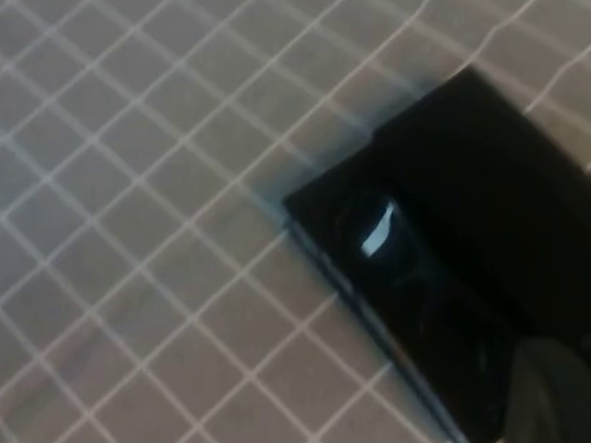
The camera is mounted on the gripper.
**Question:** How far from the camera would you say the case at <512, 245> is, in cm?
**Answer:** Somewhere near 41.6 cm.

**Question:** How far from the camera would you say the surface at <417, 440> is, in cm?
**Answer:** Somewhere near 41.8 cm.

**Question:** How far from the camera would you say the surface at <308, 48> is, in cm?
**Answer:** Somewhere near 54.3 cm.

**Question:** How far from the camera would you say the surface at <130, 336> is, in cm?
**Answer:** Somewhere near 46.7 cm.

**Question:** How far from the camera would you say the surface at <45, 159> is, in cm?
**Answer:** Somewhere near 53.4 cm.

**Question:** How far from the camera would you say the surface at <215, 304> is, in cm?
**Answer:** Somewhere near 46.8 cm.

